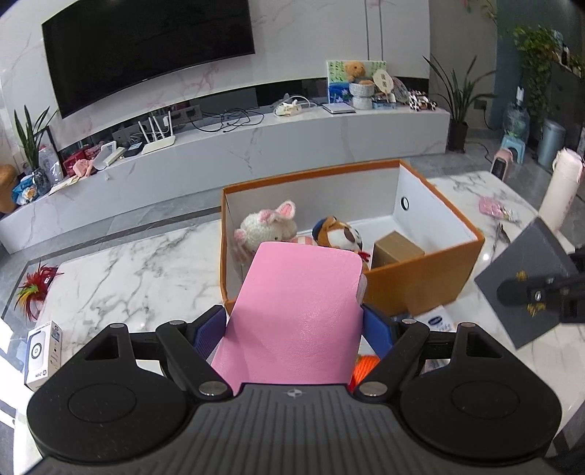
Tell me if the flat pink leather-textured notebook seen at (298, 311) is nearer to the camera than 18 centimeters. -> Yes.
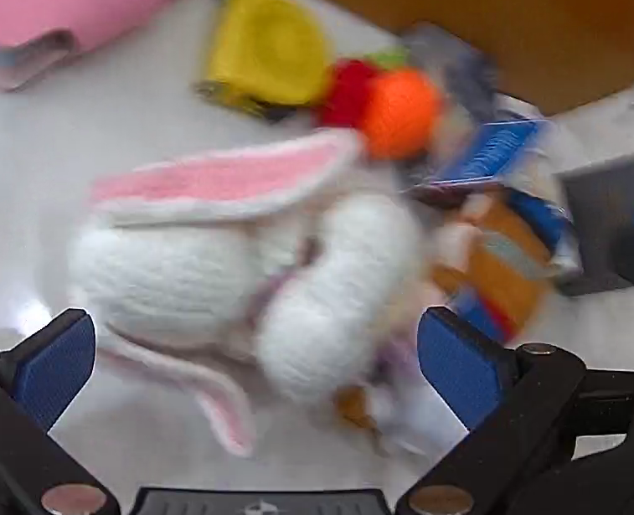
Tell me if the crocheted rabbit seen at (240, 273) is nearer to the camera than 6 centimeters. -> No.
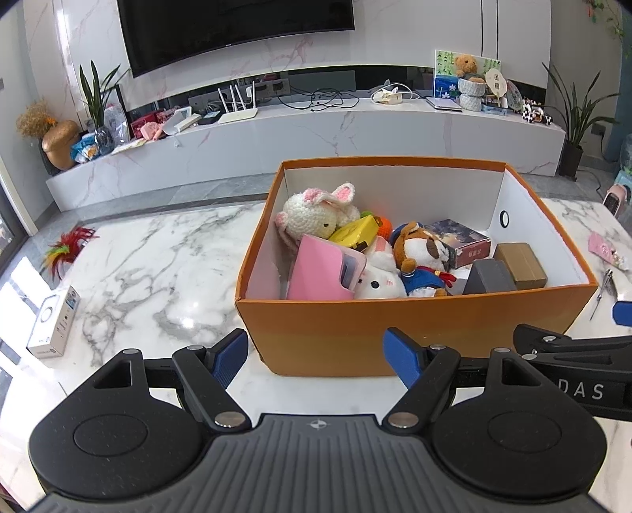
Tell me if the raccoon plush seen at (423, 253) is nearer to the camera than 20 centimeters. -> No.
